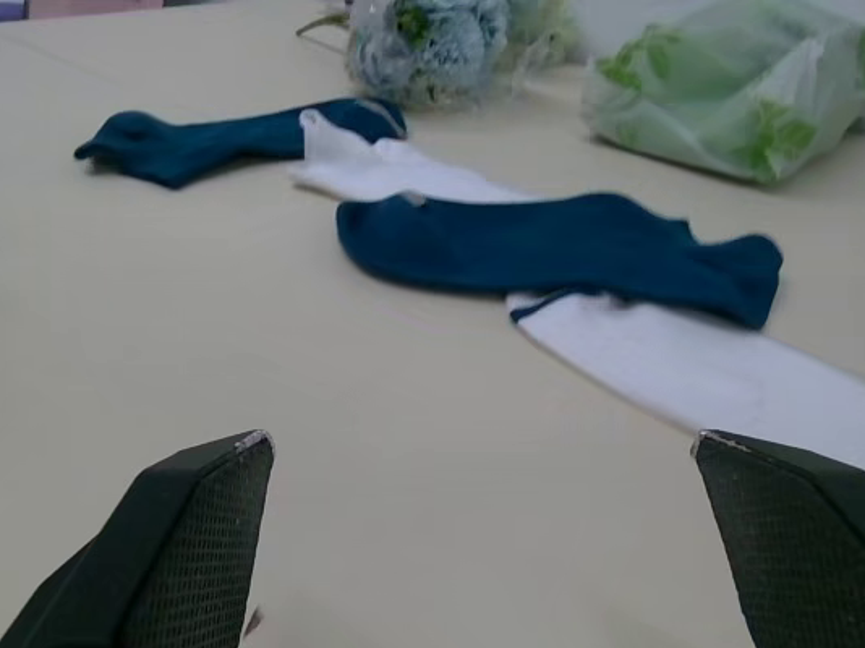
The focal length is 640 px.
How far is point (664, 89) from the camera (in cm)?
41.3
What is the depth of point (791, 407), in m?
0.221
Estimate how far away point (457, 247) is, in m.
0.284
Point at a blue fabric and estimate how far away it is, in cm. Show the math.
Position in the image: (593, 242)
Edges: (338, 219), (778, 273)
Size in the image = √((778 - 338)² + (273 - 219)²) = 443 px
True size ≈ 20.4 cm
Depth = focal length · true size / size in the image = 640 · 20.4 / 443 = 29.5 cm
